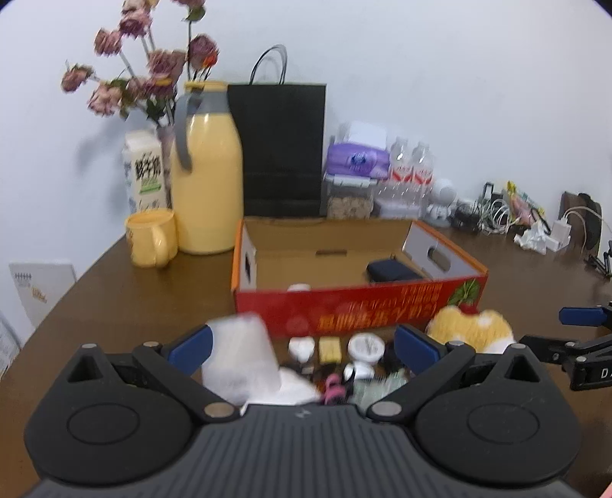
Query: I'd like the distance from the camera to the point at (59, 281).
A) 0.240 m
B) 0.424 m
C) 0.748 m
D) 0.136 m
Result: C
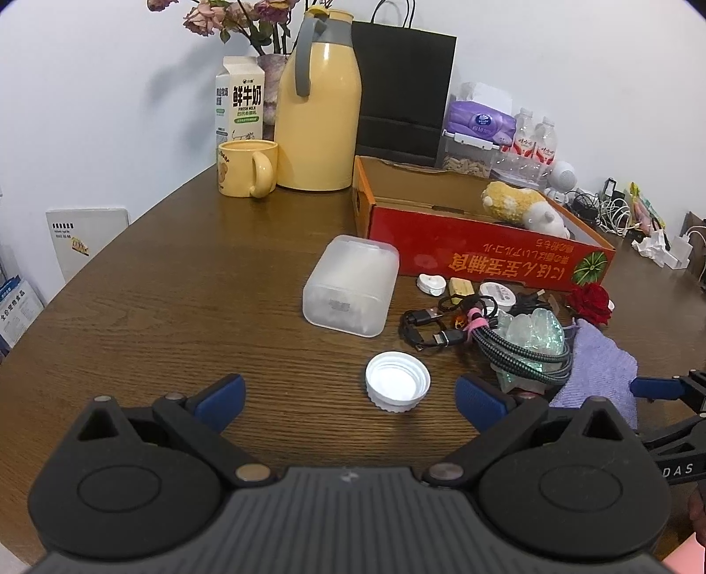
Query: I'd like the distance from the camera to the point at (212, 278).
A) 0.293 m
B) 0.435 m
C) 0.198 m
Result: A
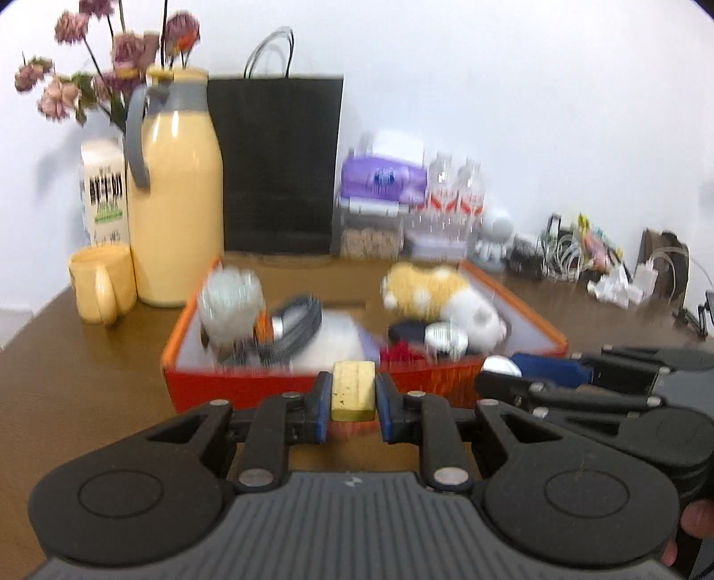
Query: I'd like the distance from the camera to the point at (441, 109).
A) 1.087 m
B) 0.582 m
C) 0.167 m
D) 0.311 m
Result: B
